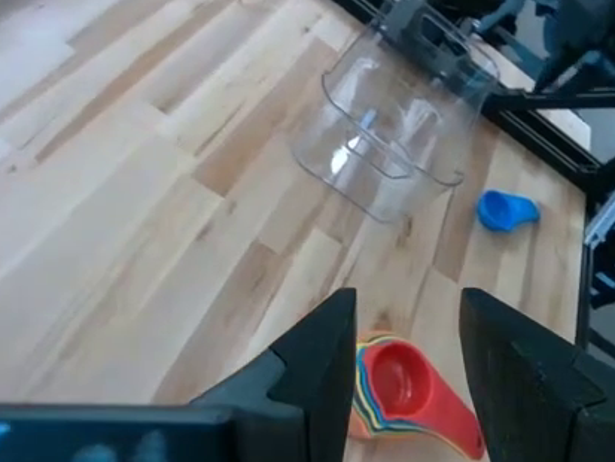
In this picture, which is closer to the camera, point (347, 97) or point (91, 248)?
point (91, 248)

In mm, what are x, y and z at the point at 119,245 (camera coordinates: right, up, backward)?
(-152, -12, -420)

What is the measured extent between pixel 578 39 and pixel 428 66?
28.0cm

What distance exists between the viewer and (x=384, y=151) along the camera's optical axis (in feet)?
1.524

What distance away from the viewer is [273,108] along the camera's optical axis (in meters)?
0.552

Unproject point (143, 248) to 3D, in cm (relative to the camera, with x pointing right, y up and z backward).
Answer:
(-13.6, -1.4, -42.6)

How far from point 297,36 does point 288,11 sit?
44mm

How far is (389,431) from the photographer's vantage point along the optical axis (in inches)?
14.58

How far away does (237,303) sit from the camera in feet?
1.428

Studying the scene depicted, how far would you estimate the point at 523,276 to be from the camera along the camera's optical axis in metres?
0.591

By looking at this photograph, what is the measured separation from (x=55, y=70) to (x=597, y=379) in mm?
514

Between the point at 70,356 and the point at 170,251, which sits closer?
the point at 70,356

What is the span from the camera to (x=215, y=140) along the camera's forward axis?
0.503 metres

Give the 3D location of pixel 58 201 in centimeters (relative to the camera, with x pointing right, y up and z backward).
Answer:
(-19.9, 2.4, -41.7)

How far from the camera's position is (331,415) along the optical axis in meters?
0.074

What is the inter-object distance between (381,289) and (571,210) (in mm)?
392

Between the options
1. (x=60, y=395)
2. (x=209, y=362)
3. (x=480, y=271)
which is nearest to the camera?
(x=60, y=395)

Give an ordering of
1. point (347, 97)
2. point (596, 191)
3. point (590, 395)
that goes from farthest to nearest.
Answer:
1. point (596, 191)
2. point (347, 97)
3. point (590, 395)

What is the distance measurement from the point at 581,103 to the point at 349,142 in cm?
38.8

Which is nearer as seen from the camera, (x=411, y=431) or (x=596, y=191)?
(x=411, y=431)

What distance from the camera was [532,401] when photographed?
0.067m

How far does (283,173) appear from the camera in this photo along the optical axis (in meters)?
0.517

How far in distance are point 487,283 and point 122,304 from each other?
39.5 cm
